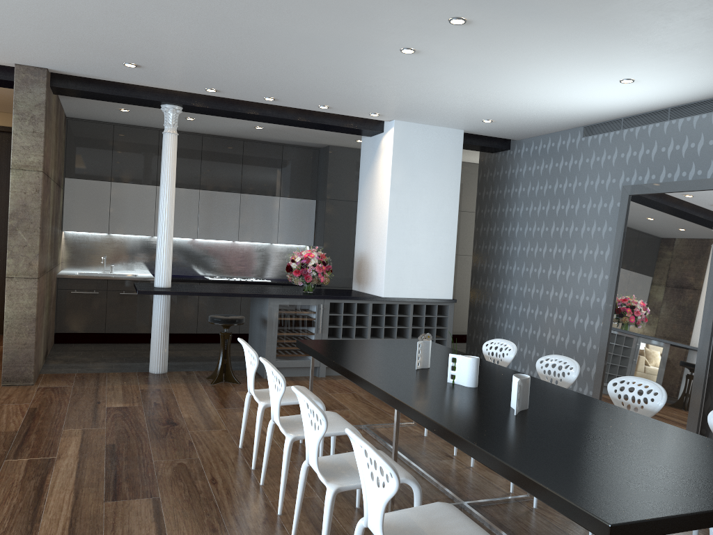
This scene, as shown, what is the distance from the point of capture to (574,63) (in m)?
4.67

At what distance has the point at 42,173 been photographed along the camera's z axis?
5816 mm

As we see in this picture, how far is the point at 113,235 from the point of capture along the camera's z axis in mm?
8926

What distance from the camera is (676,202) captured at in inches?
222

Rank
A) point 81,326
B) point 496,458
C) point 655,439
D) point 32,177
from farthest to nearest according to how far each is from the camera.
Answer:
point 81,326 > point 32,177 > point 655,439 > point 496,458

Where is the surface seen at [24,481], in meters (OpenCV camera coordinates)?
(-1.98, 1.27, 3.69)

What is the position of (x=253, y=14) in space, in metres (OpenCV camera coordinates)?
(-0.67, -1.66, 4.05)

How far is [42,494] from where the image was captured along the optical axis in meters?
3.51

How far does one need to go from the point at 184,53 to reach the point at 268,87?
1.10 metres

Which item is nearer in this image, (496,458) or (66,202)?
(496,458)

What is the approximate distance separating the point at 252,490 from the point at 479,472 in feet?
5.21

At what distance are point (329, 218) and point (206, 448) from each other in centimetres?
530

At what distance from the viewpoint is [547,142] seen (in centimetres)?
739

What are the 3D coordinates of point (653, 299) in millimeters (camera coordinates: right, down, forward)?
(2753, 300, 5724)

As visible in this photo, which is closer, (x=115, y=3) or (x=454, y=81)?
(x=115, y=3)

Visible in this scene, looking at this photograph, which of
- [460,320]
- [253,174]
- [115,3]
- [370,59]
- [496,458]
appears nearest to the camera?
[496,458]

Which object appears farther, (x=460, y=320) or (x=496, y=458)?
(x=460, y=320)

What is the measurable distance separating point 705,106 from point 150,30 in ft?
15.8

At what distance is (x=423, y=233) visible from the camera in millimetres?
7364

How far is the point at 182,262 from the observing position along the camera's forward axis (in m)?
9.30

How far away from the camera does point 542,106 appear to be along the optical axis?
608 centimetres

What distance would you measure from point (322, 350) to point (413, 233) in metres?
3.07

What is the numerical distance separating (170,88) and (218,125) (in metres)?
1.97
